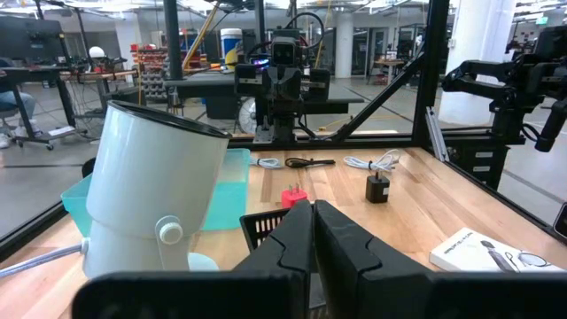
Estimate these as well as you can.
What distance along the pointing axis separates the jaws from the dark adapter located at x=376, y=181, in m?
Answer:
roughly 0.357 meters
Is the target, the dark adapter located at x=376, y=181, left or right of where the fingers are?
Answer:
right
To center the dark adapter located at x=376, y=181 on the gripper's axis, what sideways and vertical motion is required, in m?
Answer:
0.145 meters right; 0.146 meters down
